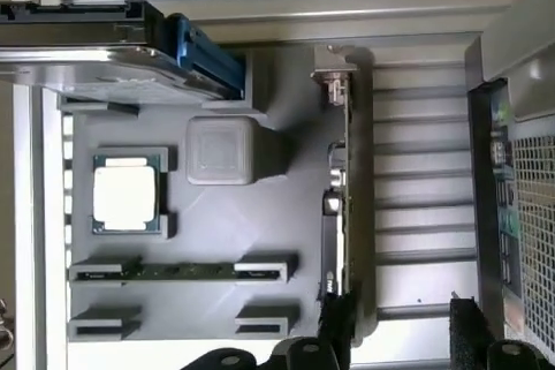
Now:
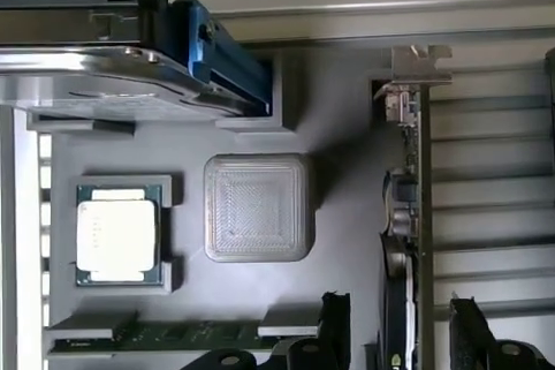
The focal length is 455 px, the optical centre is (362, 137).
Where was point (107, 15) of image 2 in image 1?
[125, 26]
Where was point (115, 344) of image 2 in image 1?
[124, 276]
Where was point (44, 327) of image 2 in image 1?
[66, 268]
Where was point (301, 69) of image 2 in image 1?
[271, 64]
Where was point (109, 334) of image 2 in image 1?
[119, 269]
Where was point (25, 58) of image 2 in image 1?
[74, 53]
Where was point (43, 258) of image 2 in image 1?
[66, 214]
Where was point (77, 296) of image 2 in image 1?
[93, 242]
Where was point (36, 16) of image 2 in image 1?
[81, 27]
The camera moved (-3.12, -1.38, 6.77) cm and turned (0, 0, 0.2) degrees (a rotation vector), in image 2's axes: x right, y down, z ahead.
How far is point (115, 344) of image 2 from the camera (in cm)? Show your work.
Same point in image 1: (124, 276)
Lens distortion: small
Without the rotation = (124, 276) rotated by (0, 0, -0.2) degrees = (124, 277)
Disparity in y = 277 - 344 = -67 px
Pixels from centre = 277 - 137 = 140 px
Depth = (focal length * move down - pixels from centre * move ahead) / disparity = (455 * (-1.38) - 140 * 6.77) / (-67) = (-627.9 - 947.8) / (-67) = -1575.7 / (-67) = 23.5 cm
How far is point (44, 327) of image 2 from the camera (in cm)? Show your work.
Same point in image 1: (66, 268)
Lens distortion: small
Without the rotation = (66, 268) rotated by (0, 0, -0.2) degrees = (66, 269)
Disparity in y = 269 - 327 = -58 px
Pixels from centre = 269 - 137 = 132 px
Depth = (focal length * move down - pixels from centre * move ahead) / disparity = (455 * (-1.38) - 132 * 6.77) / (-58) = (-627.9 - 893.64) / (-58) = -1521.54 / (-58) = 26.2 cm
